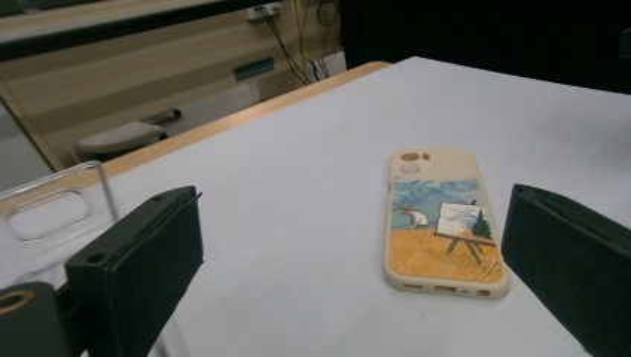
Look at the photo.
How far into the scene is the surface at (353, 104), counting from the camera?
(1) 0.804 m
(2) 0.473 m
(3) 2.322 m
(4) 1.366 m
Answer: (2)
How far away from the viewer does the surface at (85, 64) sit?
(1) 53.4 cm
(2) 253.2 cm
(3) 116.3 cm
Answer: (3)
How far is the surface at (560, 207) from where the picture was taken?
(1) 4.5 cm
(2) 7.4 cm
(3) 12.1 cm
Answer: (2)
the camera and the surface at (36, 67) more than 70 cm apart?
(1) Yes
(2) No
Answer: (1)
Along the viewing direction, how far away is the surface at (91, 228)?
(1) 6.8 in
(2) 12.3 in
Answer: (2)
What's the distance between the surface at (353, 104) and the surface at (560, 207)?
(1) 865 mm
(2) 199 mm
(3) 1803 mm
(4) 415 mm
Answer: (4)
